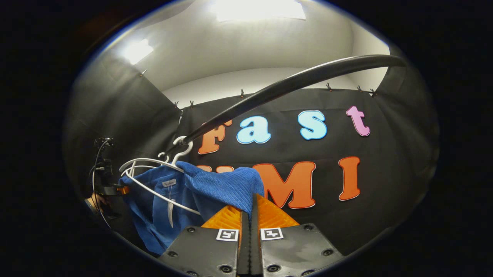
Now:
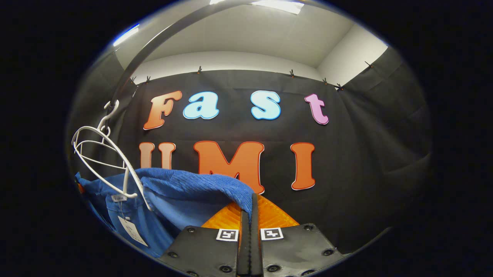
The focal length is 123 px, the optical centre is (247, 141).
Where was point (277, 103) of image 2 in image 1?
[322, 121]
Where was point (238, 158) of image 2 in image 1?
[293, 177]
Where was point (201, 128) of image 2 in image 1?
[256, 152]
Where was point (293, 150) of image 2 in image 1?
[341, 165]
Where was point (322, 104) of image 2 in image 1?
[362, 115]
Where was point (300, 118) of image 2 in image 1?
[345, 133]
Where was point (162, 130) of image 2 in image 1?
[218, 155]
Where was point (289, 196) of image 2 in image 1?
[336, 206]
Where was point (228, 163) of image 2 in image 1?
[283, 182]
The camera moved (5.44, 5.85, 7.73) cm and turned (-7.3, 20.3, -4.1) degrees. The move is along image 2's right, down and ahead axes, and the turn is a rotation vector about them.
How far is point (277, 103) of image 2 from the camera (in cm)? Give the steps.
In image 1: (322, 121)
Lens distortion: too large to triangulate
Estimated depth ≈ 78.1 cm
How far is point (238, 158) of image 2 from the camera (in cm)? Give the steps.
In image 1: (293, 177)
Lens distortion: too large to triangulate
Estimated depth ≈ 61.9 cm
